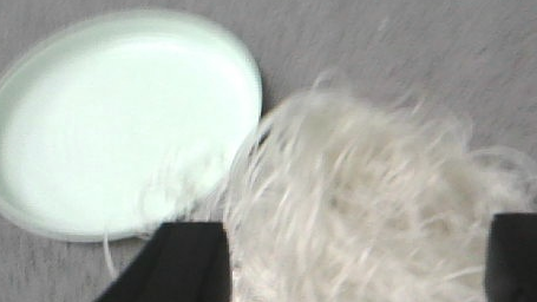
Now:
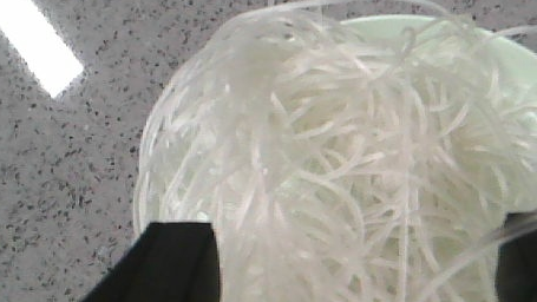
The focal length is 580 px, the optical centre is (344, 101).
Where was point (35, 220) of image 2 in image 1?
out of view
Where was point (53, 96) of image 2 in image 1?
out of view
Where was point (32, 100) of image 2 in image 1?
out of view
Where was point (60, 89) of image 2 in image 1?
out of view
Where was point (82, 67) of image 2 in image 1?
out of view
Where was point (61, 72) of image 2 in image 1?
out of view
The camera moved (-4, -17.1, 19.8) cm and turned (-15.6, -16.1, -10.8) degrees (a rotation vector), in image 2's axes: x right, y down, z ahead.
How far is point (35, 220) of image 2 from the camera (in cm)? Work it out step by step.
Same point in image 1: out of view, so can't triangulate
Depth ~ 24.9 cm
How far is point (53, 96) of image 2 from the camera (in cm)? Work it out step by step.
Same point in image 1: out of view, so can't triangulate
Depth ~ 26.9 cm
